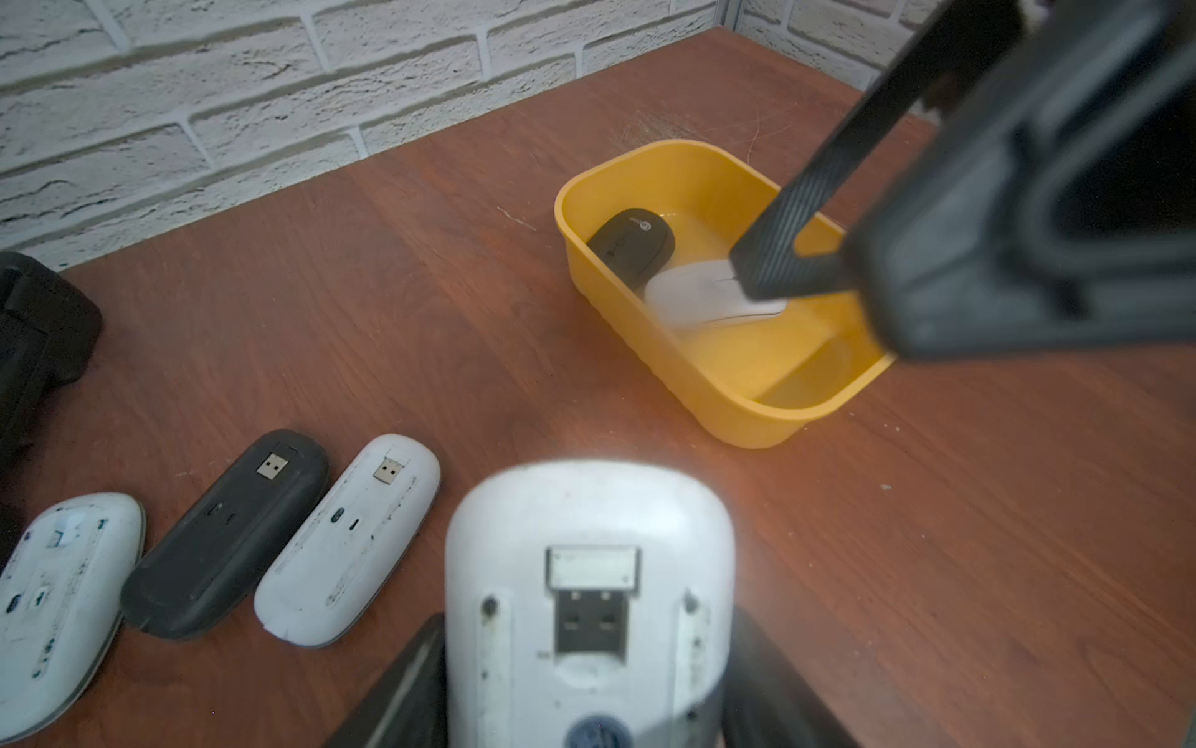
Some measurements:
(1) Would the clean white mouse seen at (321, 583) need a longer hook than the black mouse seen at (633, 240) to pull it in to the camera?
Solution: No.
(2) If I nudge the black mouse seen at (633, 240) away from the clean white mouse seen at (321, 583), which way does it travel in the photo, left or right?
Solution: Right.
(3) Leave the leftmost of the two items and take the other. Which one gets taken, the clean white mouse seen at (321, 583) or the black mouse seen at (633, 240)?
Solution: The black mouse.
